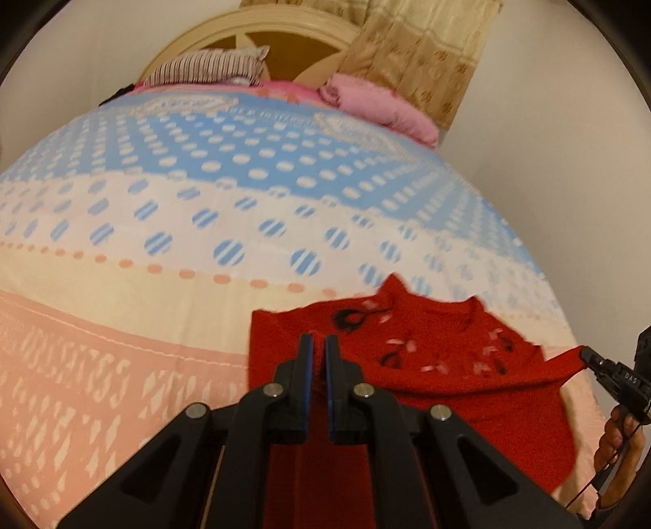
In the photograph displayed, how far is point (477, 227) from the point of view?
49.0 centimetres

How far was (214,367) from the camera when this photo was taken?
0.156 meters

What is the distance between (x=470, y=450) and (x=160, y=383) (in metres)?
0.176

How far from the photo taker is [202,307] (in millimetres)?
182

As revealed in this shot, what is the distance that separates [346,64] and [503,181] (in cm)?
134.8

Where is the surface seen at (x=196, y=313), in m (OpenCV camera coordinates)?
(-0.095, 0.028, 0.177)

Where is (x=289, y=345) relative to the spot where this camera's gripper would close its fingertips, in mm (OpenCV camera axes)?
(-19, 10, 30)

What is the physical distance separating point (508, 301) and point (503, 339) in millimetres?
111

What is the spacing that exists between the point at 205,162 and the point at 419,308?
360 mm

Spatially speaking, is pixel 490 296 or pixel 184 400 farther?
pixel 490 296

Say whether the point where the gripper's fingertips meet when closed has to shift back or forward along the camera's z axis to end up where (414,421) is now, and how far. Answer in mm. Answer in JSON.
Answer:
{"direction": "back", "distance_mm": 63}

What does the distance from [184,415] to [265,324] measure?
10.8cm

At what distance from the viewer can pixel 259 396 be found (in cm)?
7.3

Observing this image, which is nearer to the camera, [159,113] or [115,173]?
[115,173]

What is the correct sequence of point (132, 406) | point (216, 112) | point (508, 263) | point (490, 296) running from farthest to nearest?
point (216, 112), point (508, 263), point (490, 296), point (132, 406)

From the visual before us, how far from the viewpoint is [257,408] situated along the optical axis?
68 mm

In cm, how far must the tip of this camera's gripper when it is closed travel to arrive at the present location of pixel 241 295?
9.7

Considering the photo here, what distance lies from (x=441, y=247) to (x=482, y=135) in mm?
1781

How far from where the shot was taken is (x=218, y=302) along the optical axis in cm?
19.0

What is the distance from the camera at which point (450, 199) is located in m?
0.549

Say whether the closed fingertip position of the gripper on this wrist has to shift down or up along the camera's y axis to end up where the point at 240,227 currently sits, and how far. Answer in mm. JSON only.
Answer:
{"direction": "up", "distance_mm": 88}

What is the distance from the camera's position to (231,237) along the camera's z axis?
237 mm

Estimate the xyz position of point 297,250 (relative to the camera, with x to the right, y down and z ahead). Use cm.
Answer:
(-2.1, -2.8, 25.2)

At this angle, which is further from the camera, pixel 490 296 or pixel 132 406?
pixel 490 296

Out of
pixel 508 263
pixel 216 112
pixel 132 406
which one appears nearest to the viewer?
pixel 132 406

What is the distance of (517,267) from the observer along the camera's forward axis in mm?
444

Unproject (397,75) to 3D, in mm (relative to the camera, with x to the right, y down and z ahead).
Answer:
(476, -1203, 1061)
